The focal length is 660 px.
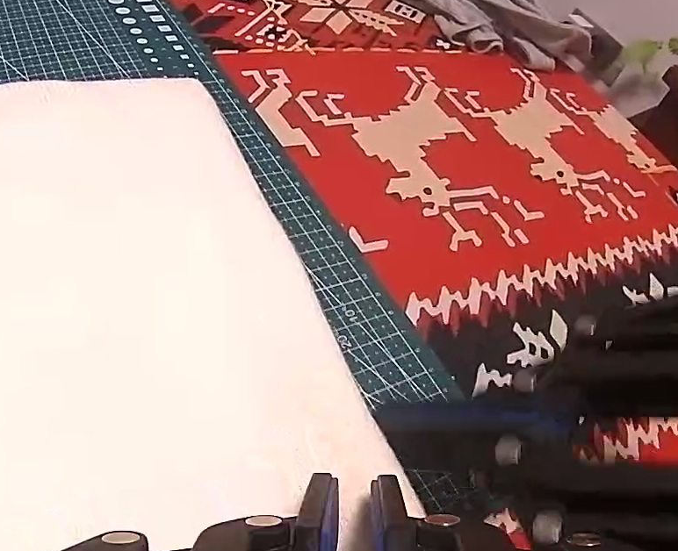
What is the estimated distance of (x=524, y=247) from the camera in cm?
33.6

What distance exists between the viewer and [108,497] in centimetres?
14.4

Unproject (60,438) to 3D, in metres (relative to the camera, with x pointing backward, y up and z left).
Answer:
(-0.152, -0.040, 0.071)

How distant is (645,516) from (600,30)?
133.0cm

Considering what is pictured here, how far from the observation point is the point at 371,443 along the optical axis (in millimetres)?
180

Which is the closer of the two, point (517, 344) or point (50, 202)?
point (50, 202)

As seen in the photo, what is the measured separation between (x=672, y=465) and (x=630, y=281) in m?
0.235

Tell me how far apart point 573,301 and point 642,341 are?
0.148m

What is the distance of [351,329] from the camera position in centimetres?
25.9

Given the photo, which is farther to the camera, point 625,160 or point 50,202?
point 625,160

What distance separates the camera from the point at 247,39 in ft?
1.310

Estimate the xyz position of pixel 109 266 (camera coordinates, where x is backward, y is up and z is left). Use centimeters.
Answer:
(-19.1, 0.4, 7.0)

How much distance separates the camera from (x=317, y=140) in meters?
0.342

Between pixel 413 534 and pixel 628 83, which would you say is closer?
pixel 413 534

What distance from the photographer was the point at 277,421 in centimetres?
17.5

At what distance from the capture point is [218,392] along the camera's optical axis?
175 mm

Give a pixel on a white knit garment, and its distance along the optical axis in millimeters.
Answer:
(81, 300), 181 millimeters

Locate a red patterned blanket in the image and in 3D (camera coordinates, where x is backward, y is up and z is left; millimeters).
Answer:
(494, 167), at (-381, 66, -93)

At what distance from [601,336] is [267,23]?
33.1 cm
